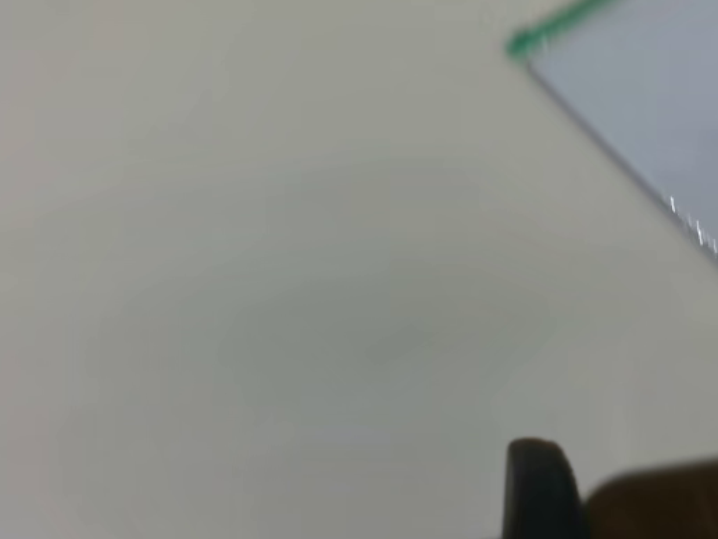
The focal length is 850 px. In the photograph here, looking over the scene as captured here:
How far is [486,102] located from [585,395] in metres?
0.192

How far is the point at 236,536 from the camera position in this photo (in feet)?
1.413

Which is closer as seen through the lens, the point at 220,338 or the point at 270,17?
the point at 220,338

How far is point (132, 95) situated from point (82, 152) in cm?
4.8

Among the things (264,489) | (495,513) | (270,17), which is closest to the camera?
(495,513)

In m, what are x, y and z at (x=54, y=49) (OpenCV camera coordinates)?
(-0.194, -0.141, 0.567)

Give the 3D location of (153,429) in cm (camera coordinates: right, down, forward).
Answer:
(-10.9, 8.6, 45.7)

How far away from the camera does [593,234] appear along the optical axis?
0.482 meters

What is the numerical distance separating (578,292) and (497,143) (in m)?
0.106

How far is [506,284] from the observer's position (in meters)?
0.474

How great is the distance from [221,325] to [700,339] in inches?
10.31

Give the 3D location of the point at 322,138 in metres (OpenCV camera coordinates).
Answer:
(-0.022, -0.080, 0.524)

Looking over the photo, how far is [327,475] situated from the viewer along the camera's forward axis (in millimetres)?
439

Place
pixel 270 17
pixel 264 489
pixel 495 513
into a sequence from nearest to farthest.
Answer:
1. pixel 495 513
2. pixel 264 489
3. pixel 270 17

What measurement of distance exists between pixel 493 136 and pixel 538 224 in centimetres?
6.4

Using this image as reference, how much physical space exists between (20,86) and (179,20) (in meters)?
0.108

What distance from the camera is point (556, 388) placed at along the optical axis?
44.7cm

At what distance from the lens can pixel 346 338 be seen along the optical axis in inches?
18.47

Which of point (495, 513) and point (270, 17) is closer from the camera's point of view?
point (495, 513)

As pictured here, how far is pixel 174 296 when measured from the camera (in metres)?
0.489

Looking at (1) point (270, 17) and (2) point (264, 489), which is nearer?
(2) point (264, 489)

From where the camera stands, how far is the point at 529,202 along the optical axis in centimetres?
49.4

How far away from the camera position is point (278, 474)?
17.39 inches
